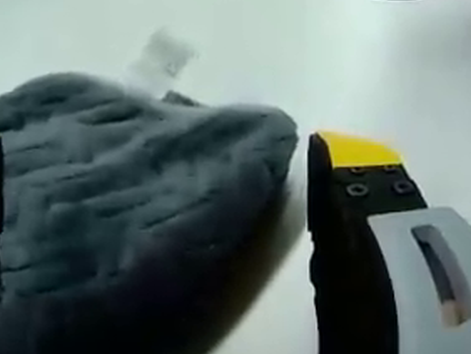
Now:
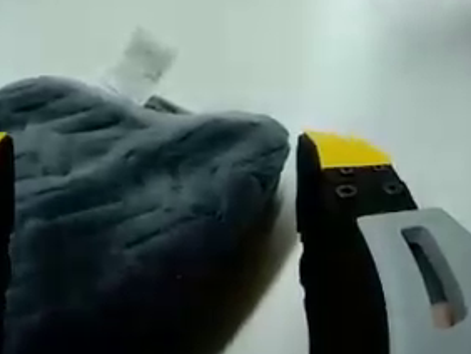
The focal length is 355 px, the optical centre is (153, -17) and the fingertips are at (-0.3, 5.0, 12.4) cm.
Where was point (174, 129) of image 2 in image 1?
[190, 121]
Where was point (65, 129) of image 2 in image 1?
[88, 120]
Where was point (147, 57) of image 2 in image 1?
[166, 54]
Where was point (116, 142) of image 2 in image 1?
[135, 133]
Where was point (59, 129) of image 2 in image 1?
[82, 120]
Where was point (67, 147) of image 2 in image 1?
[89, 137]
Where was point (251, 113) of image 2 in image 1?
[262, 105]
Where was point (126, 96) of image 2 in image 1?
[145, 90]
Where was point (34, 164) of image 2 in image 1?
[58, 153]
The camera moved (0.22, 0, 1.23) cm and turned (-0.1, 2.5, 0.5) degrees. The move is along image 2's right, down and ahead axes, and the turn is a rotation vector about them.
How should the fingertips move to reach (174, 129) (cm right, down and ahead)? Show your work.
In image 1: (190, 121)
Lens distortion: too large to triangulate
Estimated depth ≈ 14.8 cm
Right of the camera ≈ 0.9 cm
Down from the camera ≈ 6.5 cm
Offset = (right, down, depth) − fingertips = (0.9, 6.5, 14.8) − (-0.3, 5.0, 12.4) = (1.2, 1.5, 2.4) cm
Between the fingers? no
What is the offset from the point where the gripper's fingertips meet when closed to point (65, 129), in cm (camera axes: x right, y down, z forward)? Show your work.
In image 1: (88, 120)
Lens distortion: too large to triangulate
Estimated depth ≈ 16.5 cm
Right of the camera ≈ -4.5 cm
Down from the camera ≈ 7.4 cm
Offset = (right, down, depth) − fingertips = (-4.5, 7.4, 16.5) − (-0.3, 5.0, 12.4) = (-4.2, 2.4, 4.1) cm
Between the fingers? no
